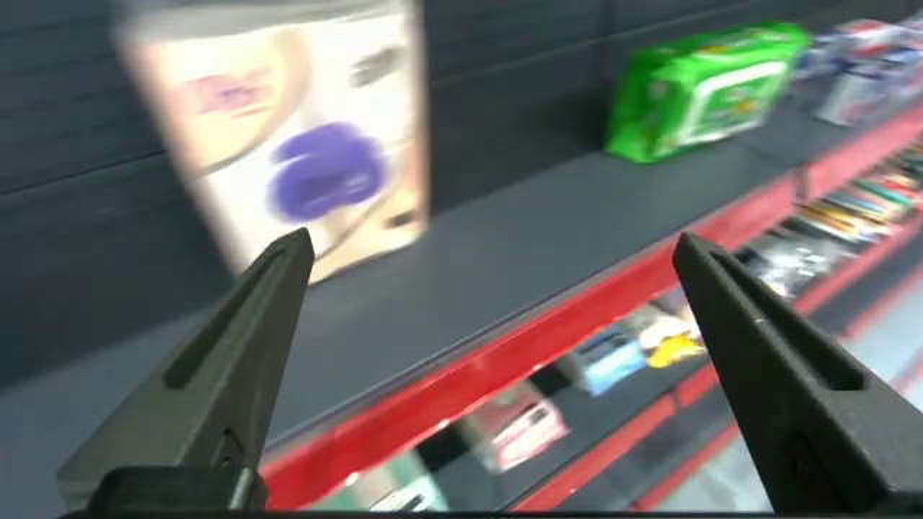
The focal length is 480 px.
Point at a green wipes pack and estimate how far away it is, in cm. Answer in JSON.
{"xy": [703, 85], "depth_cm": 44.1}
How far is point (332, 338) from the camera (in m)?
0.345
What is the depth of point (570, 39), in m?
0.630
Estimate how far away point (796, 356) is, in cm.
9.1
